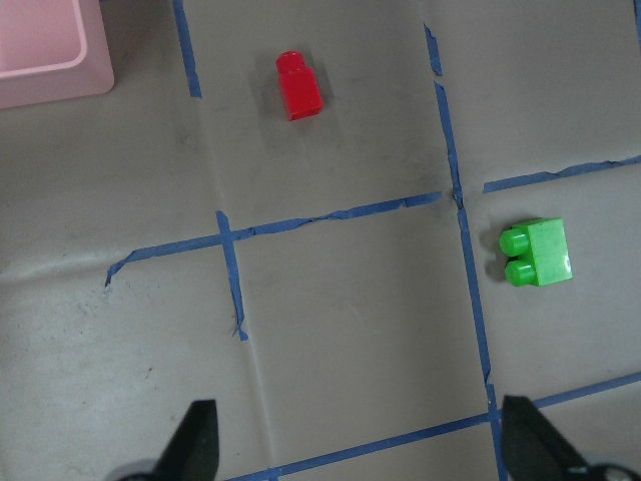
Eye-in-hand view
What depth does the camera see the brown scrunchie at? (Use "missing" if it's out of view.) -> missing
Can you see the green block? -> yes
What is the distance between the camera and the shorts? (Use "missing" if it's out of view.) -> missing
